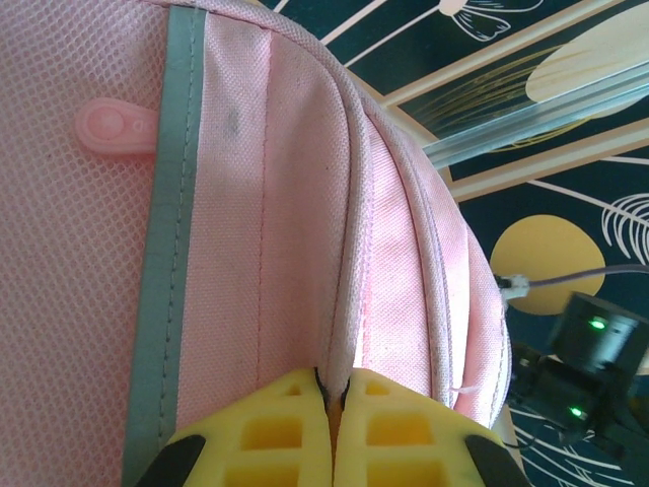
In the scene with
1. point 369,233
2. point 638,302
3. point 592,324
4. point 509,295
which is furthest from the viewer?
point 638,302

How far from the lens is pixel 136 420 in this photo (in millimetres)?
87

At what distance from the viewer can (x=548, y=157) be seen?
70.9 centimetres

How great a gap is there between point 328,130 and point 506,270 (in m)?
0.726

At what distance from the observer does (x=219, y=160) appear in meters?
0.107

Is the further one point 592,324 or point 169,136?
point 592,324

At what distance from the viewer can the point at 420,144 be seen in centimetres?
77.7

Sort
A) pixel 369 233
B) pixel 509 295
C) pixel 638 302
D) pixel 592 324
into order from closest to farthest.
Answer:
pixel 369 233, pixel 592 324, pixel 509 295, pixel 638 302

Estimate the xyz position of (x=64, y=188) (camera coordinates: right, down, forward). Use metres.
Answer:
(-0.061, -0.014, 0.094)

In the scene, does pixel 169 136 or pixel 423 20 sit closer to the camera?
pixel 169 136

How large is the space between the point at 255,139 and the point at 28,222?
0.192 feet

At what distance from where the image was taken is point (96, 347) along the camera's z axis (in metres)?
0.091

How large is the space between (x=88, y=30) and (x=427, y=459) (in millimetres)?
124

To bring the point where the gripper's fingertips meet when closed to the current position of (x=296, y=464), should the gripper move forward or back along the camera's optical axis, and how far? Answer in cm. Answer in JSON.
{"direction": "back", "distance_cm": 3.6}

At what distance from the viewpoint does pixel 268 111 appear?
0.115 metres

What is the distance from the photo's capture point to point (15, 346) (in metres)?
0.087

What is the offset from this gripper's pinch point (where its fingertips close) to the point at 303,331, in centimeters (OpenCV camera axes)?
(-0.6, -1.3, 0.7)

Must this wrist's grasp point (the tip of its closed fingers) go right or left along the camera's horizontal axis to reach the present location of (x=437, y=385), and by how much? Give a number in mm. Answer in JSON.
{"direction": "right", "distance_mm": 30}

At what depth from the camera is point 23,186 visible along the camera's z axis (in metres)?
0.093

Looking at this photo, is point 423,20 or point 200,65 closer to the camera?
point 200,65

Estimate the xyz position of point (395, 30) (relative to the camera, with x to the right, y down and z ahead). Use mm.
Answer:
(79, -231, 428)

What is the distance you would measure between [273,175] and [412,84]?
498mm

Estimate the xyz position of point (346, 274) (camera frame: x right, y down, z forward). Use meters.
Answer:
(0.005, 0.006, 0.088)

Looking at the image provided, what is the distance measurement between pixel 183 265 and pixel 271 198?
0.030 metres

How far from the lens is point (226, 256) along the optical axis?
0.104m

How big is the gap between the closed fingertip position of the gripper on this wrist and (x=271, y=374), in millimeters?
16

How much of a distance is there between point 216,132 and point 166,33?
31 mm
